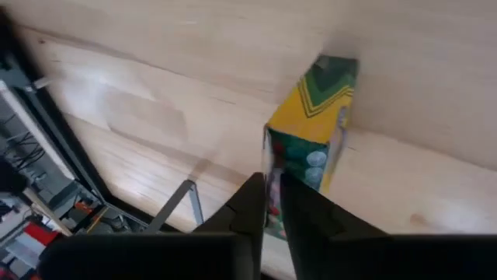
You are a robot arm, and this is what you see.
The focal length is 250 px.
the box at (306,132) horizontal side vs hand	Right.
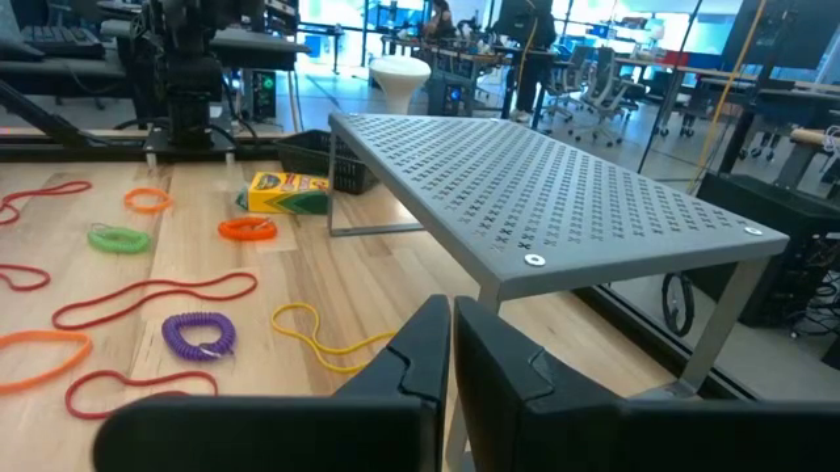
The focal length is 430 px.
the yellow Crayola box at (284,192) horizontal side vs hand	Left.
